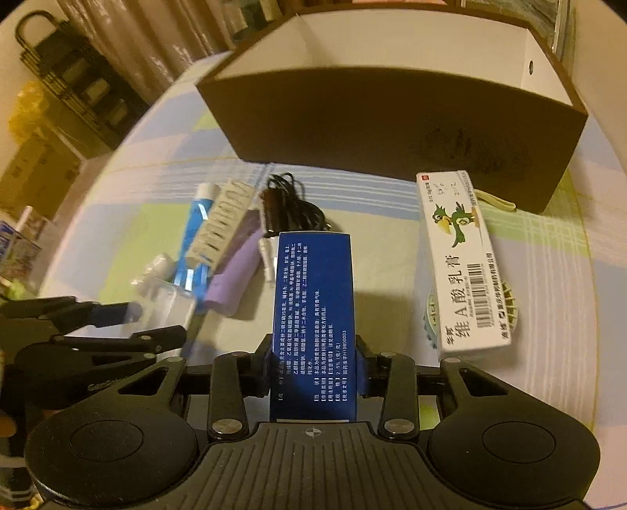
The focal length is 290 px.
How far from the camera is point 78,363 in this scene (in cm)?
11.5

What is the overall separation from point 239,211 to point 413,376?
208 mm

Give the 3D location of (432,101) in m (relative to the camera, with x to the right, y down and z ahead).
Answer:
(0.083, -0.119, 0.167)

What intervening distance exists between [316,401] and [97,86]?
8.187ft

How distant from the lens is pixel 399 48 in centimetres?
32.1

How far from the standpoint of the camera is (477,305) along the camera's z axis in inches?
5.32

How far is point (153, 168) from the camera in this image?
388mm

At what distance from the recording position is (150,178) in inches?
14.86

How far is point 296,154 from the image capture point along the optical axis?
0.935 feet

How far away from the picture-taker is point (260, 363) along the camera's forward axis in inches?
3.93

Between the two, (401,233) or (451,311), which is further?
(401,233)

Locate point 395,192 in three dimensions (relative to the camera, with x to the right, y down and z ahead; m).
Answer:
(0.075, -0.073, 0.256)

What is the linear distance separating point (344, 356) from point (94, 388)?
133 millimetres

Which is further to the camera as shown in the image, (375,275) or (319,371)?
(375,275)

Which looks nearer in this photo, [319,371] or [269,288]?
[319,371]

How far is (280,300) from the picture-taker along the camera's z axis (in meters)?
0.13

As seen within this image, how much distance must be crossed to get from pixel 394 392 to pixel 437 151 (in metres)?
0.20
